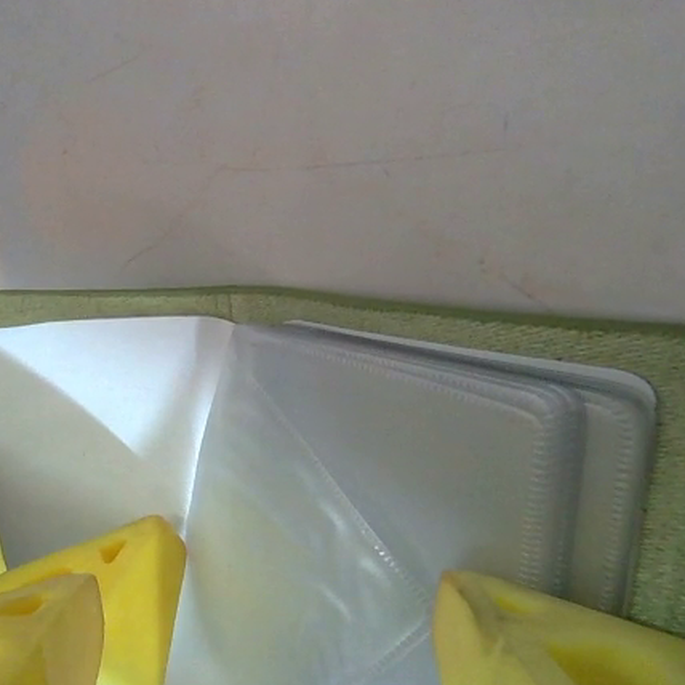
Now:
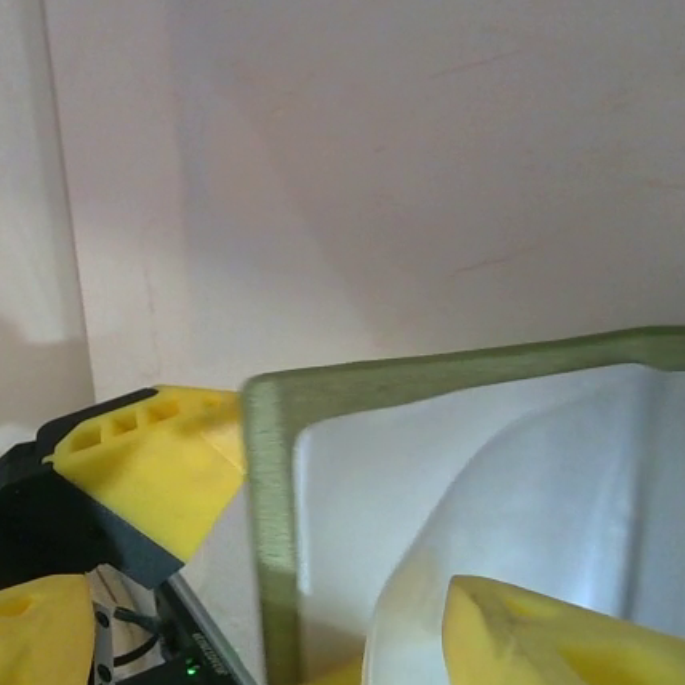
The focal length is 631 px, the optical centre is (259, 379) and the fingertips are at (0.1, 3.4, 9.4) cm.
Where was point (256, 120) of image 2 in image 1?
out of view
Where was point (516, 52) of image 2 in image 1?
[137, 55]
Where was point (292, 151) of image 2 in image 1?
[10, 156]
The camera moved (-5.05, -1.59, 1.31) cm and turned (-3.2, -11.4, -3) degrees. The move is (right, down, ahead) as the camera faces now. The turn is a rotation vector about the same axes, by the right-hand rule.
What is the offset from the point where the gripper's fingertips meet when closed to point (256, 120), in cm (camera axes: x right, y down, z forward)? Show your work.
Match in image 1: out of view, so can't triangulate
Estimated depth ≈ 23.8 cm
Right of the camera = (x - centre x) * depth / focal length = (256 - 259) * 23.8 / 631 = -0.1 cm
Down from the camera = (y - centre y) * depth / focal length = (120 - 379) * 23.8 / 631 = -9.8 cm
From the fingertips = (right, down, depth) - fingertips = (-0.1, -9.8, 23.8) - (0.1, 3.4, 9.4) = (-0.2, -13.2, 14.4) cm
Between the fingers? no
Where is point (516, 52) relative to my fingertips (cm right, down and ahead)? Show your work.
Match in image 1: (137, 55)
Lens distortion: small
With the camera's turn undone = (137, 55) rotated by (3.2, 11.4, 3) degrees = (280, 12)
Parallax in x = 280 - 516 = -236 px
Pixels from centre = 280 - 259 = 21 px
Depth = (focal length * move right - pixels from centre * move ahead) / parallax = (631 * (-5.05) - 21 * 1.31) / (-236) = (-3186.55 - 27.51) / (-236) = -3214.06 / (-236) = 13.6 cm
Right of the camera = (x - centre x) * depth / focal length = (516 - 259) * 13.6 / 631 = 5.5 cm
Down from the camera = (y - centre y) * depth / focal length = (52 - 379) * 13.6 / 631 = -7.0 cm
From the fingertips = (right, down, depth) - fingertips = (5.5, -7.0, 13.6) - (0.1, 3.4, 9.4) = (5.4, -10.4, 4.2) cm
Between the fingers? no
